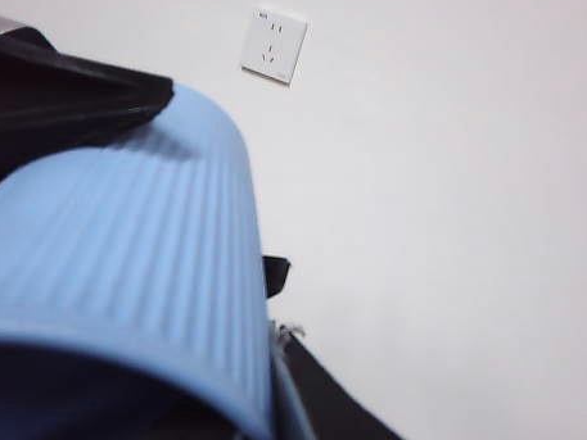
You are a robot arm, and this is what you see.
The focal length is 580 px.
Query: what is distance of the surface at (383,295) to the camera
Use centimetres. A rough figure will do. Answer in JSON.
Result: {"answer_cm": 78}
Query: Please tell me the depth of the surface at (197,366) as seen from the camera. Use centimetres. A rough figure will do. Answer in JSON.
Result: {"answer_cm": 8}
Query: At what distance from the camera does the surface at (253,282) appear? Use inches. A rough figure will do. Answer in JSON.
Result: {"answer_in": 5}
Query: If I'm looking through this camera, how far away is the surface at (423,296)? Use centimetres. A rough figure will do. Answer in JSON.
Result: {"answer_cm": 76}
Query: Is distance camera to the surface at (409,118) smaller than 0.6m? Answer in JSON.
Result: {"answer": false}
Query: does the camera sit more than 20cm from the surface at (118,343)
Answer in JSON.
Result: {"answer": false}
